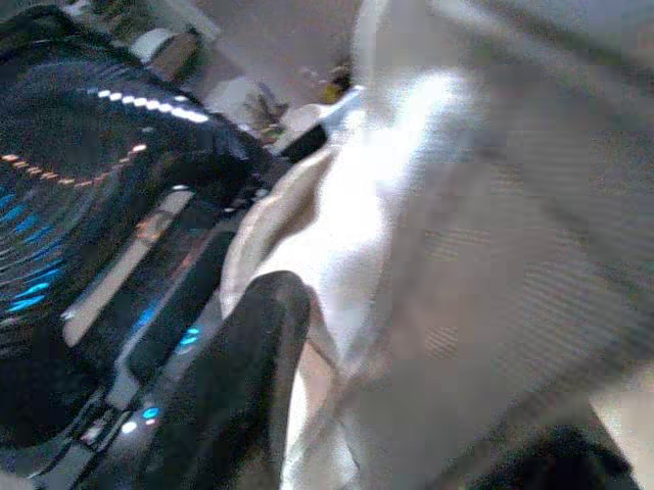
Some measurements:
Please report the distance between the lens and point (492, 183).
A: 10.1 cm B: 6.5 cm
B
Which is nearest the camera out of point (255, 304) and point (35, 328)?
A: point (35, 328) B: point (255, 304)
B
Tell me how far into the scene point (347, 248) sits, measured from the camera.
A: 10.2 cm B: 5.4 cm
A
